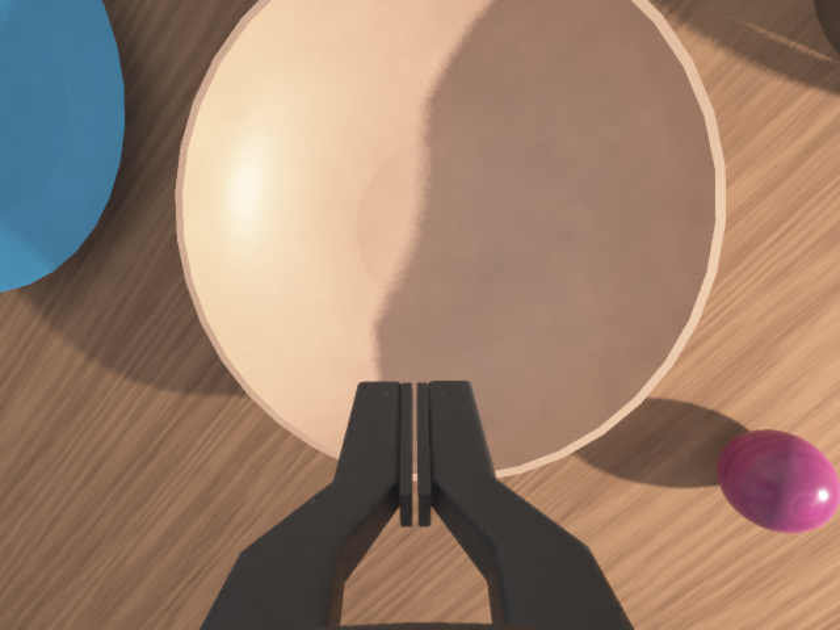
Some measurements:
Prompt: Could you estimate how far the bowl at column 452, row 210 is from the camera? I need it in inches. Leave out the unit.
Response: 8

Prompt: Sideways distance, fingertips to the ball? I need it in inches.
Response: right by 5

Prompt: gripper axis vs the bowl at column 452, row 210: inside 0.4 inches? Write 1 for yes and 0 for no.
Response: 0

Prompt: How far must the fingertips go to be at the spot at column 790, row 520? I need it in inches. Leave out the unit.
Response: 7

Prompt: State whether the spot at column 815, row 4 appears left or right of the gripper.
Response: right

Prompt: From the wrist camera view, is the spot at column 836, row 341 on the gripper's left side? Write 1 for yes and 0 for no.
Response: 0

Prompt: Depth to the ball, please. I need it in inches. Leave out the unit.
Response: 7

